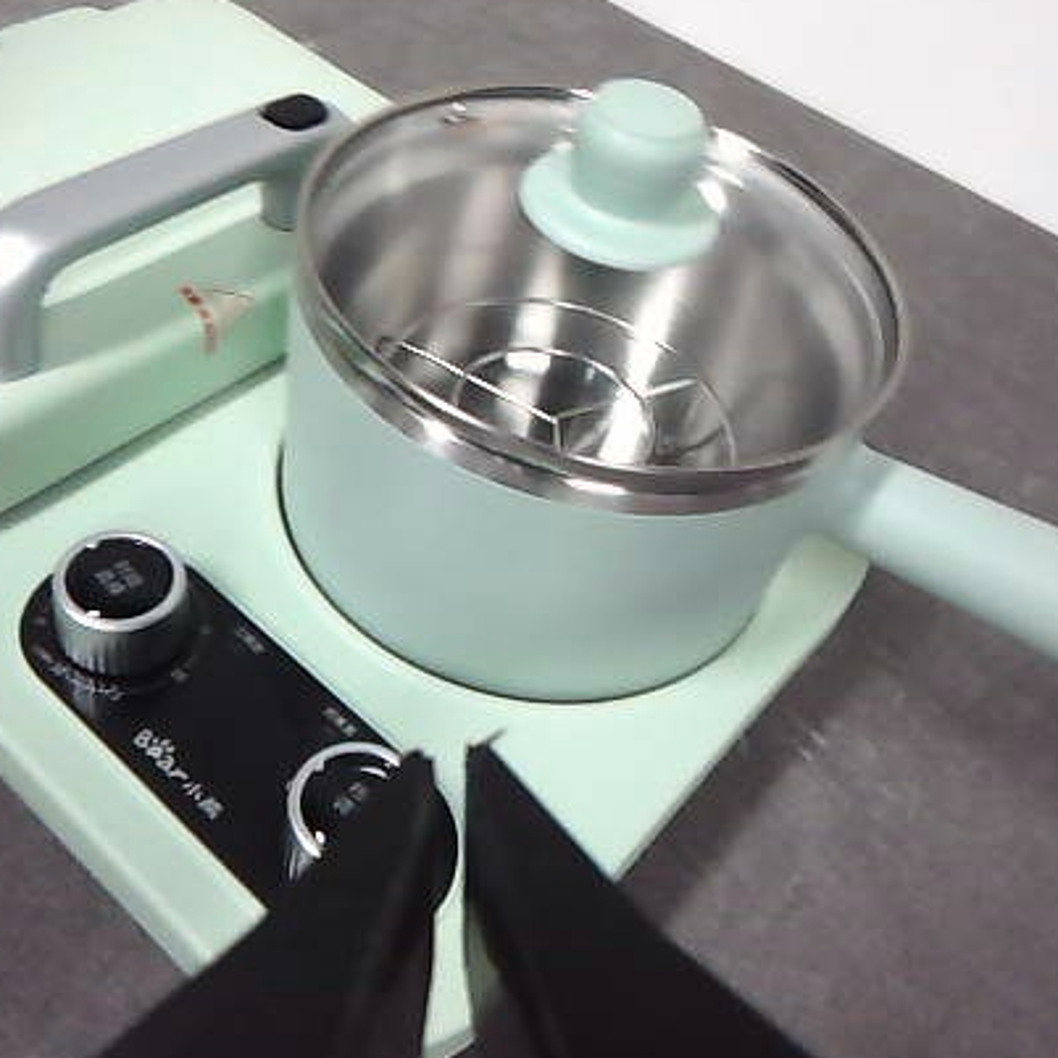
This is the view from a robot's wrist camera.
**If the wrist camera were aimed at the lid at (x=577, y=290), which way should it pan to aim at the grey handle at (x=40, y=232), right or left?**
left

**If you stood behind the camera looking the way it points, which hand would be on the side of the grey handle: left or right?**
left

